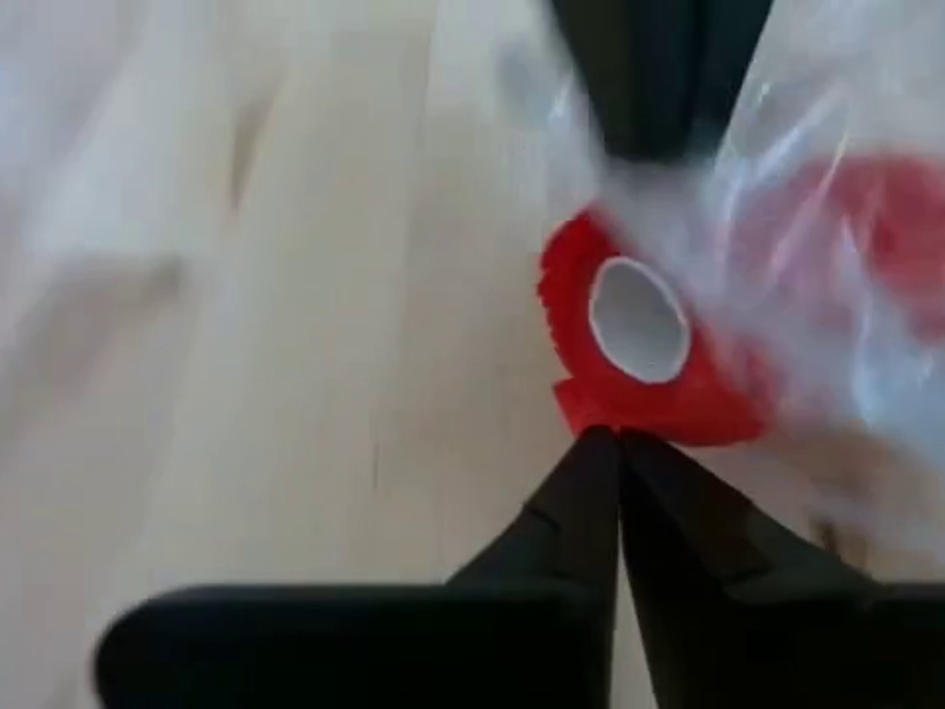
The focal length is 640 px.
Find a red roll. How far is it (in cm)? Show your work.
Location: (646, 385)
Endpoints: (547, 249), (684, 444)
Size in pixels = sqrt((684 - 547)**2 + (444 - 249)**2) = 238 px
Actual size ~ 4.1 cm
Distance from the camera = focal length * actual size / size in pixels = 640 * 4.1 / 238 = 11.0 cm
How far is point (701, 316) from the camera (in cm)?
10.5
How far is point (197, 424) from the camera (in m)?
0.130
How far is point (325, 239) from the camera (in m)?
0.160
